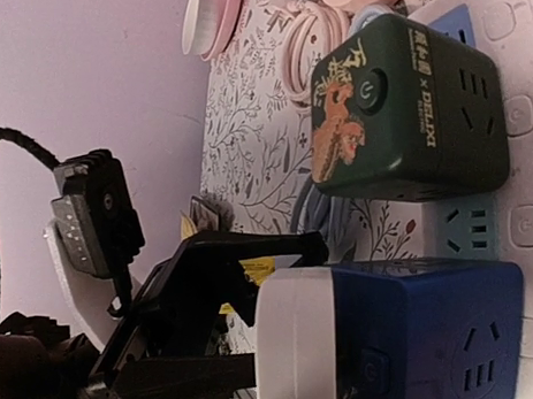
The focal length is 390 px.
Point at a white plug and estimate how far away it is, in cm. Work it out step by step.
Location: (294, 369)
Edge pixels: (257, 383), (336, 381)
Apparent span = √((336 − 257)² + (383 − 381)²) = 79 px
Real span ≈ 1.7 cm
Distance = focal length × real span / apparent span = 390 × 1.7 / 79 = 8.4 cm
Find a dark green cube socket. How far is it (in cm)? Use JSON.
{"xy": [409, 115], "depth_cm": 10.7}
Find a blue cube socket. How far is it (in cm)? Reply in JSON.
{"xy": [432, 346], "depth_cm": 10.4}
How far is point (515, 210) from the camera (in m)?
0.132
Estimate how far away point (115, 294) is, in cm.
18.8
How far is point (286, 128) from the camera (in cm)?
38.8
